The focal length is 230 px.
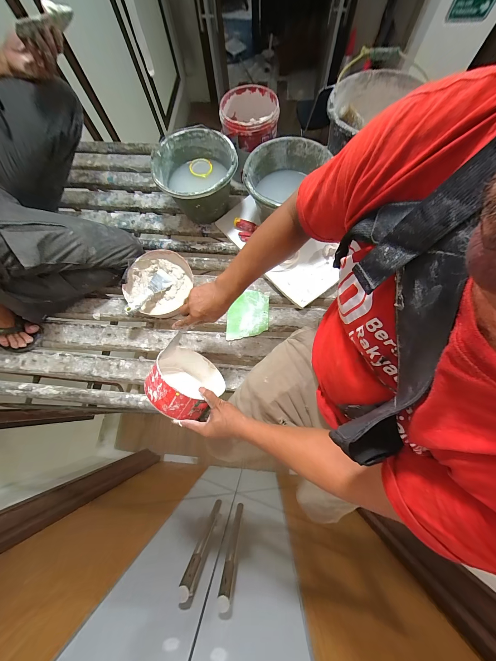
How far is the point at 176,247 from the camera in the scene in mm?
764

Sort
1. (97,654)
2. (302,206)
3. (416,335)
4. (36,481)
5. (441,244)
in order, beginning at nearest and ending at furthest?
(441,244) → (416,335) → (302,206) → (97,654) → (36,481)

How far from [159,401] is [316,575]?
0.908 m

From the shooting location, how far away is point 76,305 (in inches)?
28.78

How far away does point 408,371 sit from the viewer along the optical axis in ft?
0.784

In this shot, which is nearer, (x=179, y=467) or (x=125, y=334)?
(x=125, y=334)

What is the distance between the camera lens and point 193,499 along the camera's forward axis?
130.2 centimetres

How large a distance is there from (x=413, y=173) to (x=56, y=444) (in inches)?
78.48

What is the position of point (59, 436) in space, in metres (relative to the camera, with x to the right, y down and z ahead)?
(-1.187, 0.672, 1.453)

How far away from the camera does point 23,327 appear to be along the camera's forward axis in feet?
2.208

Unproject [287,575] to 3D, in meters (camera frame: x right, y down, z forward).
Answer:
(0.139, 0.869, 0.815)

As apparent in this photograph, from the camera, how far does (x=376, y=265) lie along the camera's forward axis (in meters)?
0.234

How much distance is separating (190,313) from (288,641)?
0.889 m

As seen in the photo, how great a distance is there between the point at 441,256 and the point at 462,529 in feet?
0.780

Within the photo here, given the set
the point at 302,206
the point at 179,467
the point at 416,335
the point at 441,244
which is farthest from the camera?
the point at 179,467

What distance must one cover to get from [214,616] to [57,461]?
1.319m

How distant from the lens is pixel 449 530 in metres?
0.214

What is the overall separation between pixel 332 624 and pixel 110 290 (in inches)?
46.85

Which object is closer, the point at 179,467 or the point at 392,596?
the point at 392,596

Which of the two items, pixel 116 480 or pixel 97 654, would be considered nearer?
pixel 97 654

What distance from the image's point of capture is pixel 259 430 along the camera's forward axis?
1.441 ft

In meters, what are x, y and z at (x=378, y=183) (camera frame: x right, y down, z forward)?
(0.128, -0.144, 0.225)

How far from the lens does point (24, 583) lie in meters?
0.690
